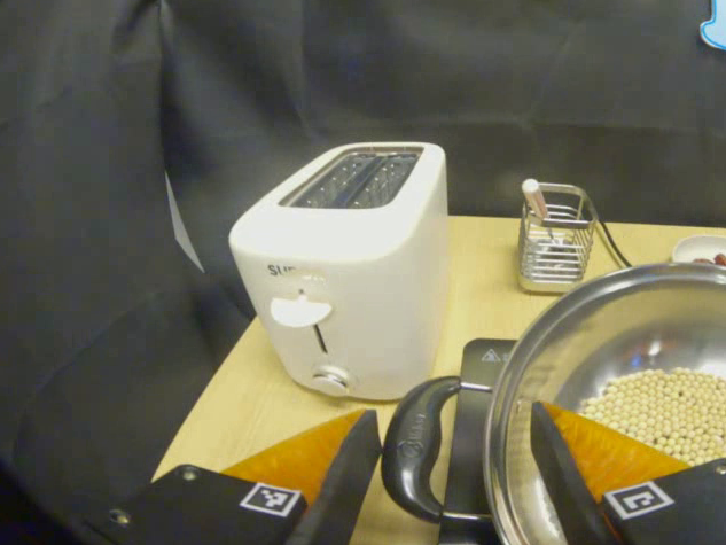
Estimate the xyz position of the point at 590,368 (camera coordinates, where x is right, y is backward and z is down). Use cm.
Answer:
(13.7, -19.1, 7.4)

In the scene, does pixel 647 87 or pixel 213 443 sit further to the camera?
pixel 647 87

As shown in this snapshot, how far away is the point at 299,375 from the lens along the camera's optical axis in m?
0.310

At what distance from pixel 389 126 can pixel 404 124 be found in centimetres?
2.5

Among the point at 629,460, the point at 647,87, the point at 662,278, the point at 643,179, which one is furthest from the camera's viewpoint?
the point at 643,179

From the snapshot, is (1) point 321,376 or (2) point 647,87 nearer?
(1) point 321,376

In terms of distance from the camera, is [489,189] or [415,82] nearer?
[415,82]

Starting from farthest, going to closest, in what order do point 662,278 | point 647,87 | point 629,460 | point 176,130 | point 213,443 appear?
point 176,130, point 647,87, point 213,443, point 662,278, point 629,460

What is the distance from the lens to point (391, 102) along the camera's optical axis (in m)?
0.512

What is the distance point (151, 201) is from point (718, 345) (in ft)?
2.596

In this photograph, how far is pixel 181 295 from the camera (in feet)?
2.199

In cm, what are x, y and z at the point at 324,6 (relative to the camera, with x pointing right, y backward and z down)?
(-9.4, -41.8, -44.4)

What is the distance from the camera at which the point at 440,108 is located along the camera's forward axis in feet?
1.637

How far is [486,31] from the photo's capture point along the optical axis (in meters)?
0.391

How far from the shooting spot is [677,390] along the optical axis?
165 mm

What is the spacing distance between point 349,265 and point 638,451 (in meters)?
0.179

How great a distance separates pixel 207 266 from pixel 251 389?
562 millimetres

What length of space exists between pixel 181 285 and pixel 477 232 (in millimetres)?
565

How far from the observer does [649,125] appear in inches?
16.06

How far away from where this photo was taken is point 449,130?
522 millimetres

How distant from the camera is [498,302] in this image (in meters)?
0.387

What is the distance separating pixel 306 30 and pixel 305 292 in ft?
1.593

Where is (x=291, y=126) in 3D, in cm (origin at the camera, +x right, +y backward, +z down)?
(-13.4, -57.8, -27.4)
